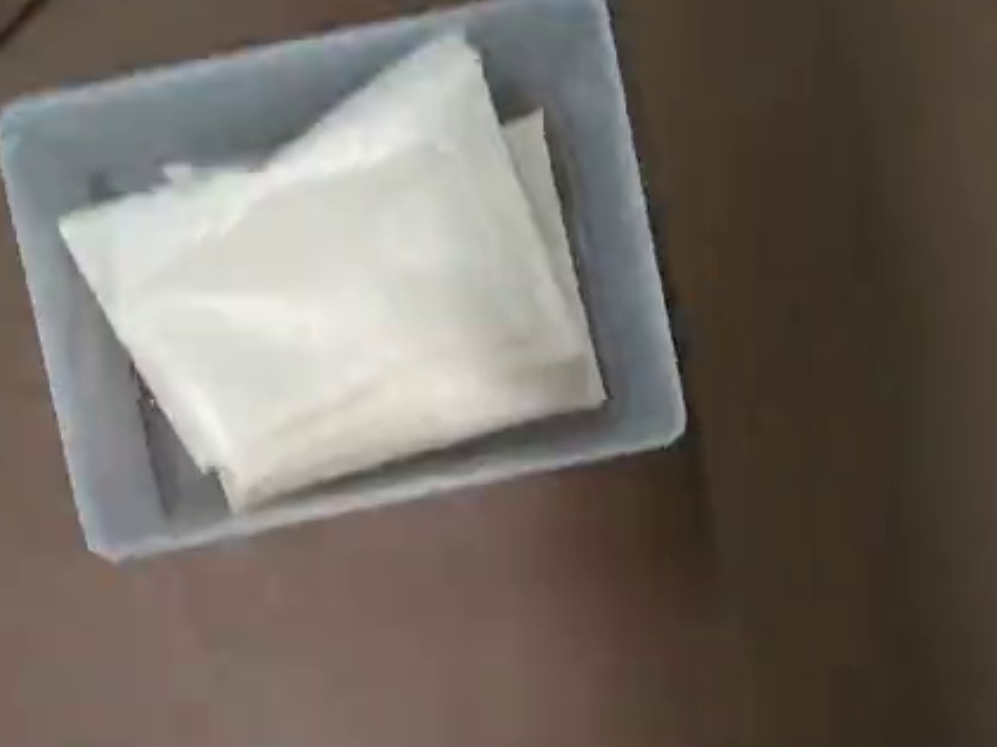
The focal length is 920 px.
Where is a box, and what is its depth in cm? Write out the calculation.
Position in the image: (83, 145)
Opposite edges: (41, 336), (646, 208)
Span in the image = √((646 − 41)² + (336 − 208)²) = 618 px
True span ≈ 33.1 cm
Depth = focal length × true span / span in the image = 920 × 33.1 / 618 = 49.3 cm
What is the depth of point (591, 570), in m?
0.581
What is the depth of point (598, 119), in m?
0.519
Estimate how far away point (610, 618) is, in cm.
58.2
